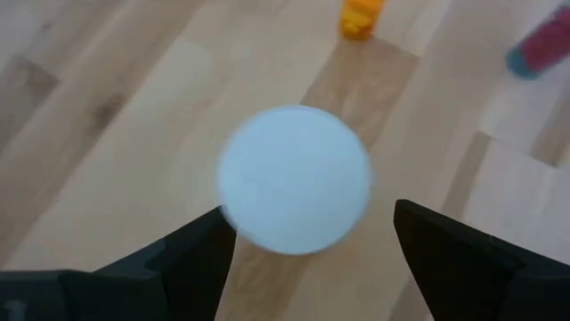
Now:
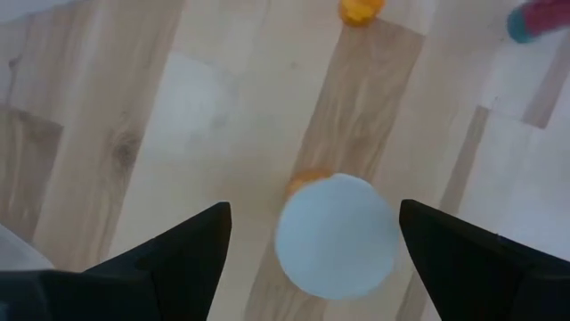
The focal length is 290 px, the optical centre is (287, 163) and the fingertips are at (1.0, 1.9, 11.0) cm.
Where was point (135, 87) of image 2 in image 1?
[138, 59]
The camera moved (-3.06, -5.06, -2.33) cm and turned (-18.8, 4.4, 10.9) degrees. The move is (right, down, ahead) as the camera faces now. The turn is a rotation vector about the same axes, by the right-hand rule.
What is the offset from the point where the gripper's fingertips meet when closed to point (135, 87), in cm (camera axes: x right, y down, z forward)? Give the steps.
Match in image 1: (138, 59)
Lens distortion: small
Without the rotation = (138, 59) rotated by (18.8, -4.4, -10.9) degrees = (45, -33)
Parallax in y = -33 - 87 = -120 px
Pixels from centre = -33 - 163 = -196 px
Depth = (focal length * move down - pixels from centre * move ahead) / parallax = (290 * (-5.06) - (-196) * (-2.33)) / (-120) = (-1467.4 - 456.68) / (-120) = -1924.08 / (-120) = 16.0 cm
Right of the camera = (x - centre x) * depth / focal length = (135 - 287) * 16.0 / 290 = -8.4 cm
Down from the camera = (y - centre y) * depth / focal length = (87 - 163) * 16.0 / 290 = -4.2 cm
Offset = (right, down, depth) - fingertips = (-8.4, -4.2, 16.0) - (1.0, 1.9, 11.0) = (-9.4, -6.1, 5.0) cm
Between the fingers? no
